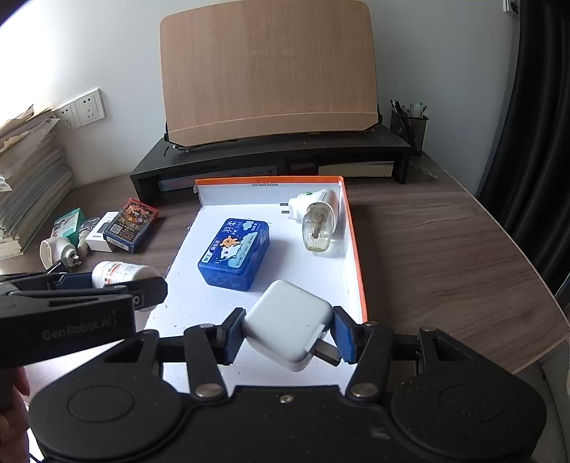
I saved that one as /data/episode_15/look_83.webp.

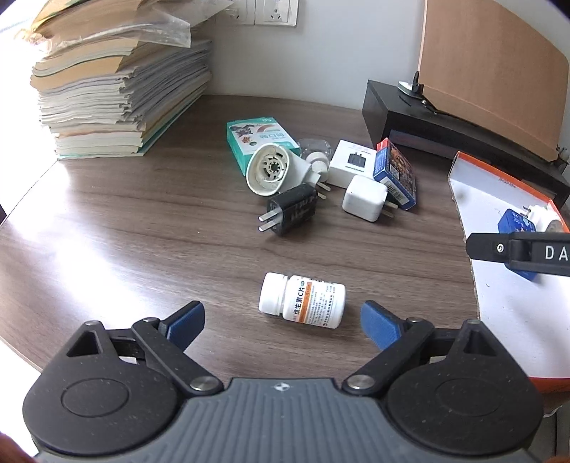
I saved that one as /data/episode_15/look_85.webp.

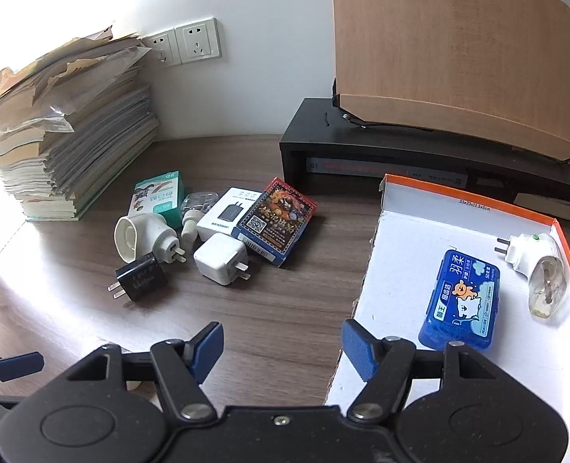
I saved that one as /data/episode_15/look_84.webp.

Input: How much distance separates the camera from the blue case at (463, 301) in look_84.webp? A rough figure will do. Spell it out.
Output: One hundred ninety-seven millimetres.
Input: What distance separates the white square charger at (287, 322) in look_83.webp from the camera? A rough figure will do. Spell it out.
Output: One hundred twenty-four millimetres.
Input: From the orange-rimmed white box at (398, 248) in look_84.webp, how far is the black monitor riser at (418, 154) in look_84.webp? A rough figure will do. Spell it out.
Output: One hundred twelve millimetres.
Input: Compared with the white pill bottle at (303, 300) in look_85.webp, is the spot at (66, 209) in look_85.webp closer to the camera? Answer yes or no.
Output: No.
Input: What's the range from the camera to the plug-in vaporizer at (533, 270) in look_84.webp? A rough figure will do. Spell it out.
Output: Two hundred eight millimetres.
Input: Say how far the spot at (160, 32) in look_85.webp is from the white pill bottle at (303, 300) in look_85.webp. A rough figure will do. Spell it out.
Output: Three hundred ten millimetres.
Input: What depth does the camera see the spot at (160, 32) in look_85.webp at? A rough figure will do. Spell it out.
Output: Two hundred two millimetres.
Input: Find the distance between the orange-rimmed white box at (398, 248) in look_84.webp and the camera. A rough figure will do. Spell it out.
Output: Two hundred ninety-two millimetres.
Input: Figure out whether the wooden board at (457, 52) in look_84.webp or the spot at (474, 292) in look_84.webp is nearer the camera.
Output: The spot at (474, 292) in look_84.webp.
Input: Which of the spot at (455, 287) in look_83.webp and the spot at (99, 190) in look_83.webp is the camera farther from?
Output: The spot at (99, 190) in look_83.webp.
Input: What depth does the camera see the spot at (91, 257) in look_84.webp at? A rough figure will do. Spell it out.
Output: Three hundred thirty-two millimetres.
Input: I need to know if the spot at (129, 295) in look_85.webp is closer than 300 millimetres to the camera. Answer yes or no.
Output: Yes.
